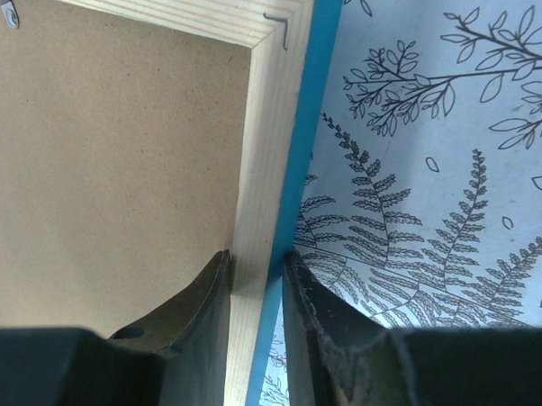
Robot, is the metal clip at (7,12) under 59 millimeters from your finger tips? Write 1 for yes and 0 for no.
0
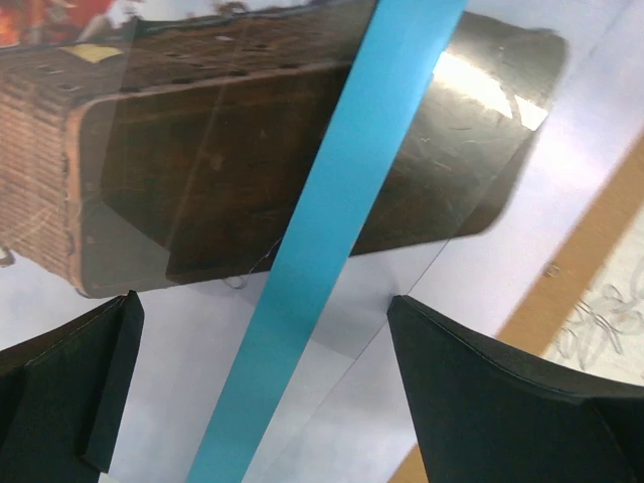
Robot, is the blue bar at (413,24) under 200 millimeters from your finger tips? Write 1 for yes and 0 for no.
1
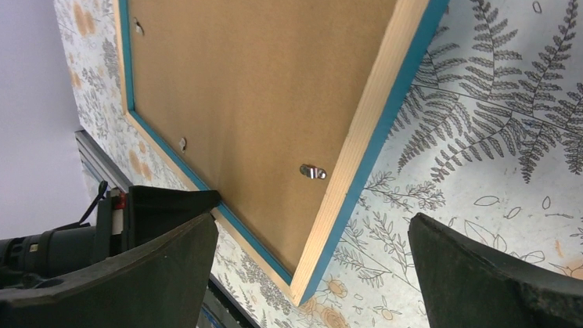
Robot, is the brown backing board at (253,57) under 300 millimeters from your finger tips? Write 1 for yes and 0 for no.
1
